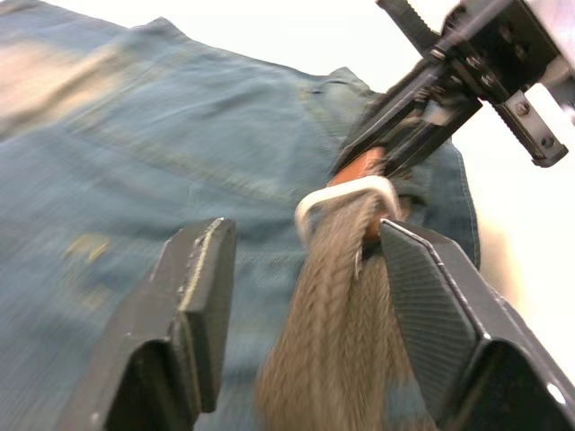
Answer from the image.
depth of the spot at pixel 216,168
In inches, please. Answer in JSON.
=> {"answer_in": 10.4}
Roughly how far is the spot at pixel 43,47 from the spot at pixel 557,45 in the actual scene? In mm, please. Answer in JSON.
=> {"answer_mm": 459}
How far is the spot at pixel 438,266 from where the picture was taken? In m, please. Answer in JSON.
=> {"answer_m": 0.069}
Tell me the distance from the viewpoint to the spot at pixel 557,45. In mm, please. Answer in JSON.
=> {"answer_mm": 137}
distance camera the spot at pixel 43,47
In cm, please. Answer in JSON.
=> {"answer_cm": 38.4}
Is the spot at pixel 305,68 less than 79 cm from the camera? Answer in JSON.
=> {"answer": true}
